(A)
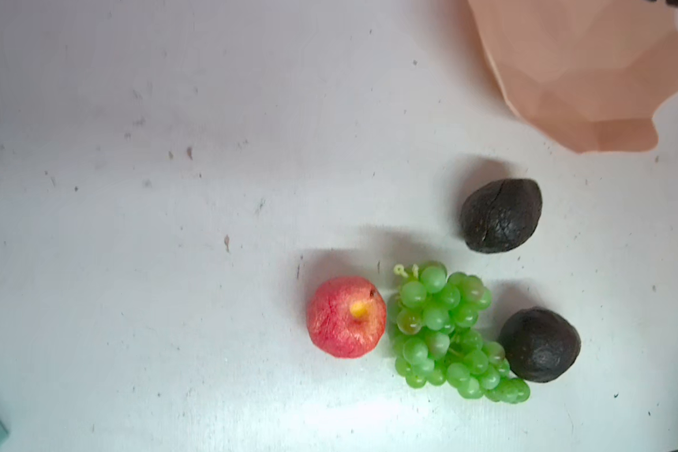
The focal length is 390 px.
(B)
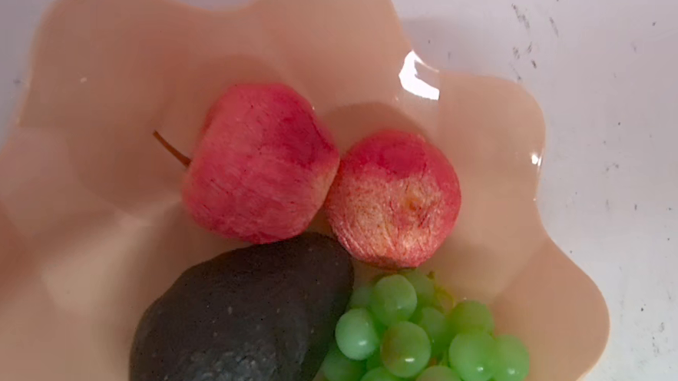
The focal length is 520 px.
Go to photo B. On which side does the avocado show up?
left

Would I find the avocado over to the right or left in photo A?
right

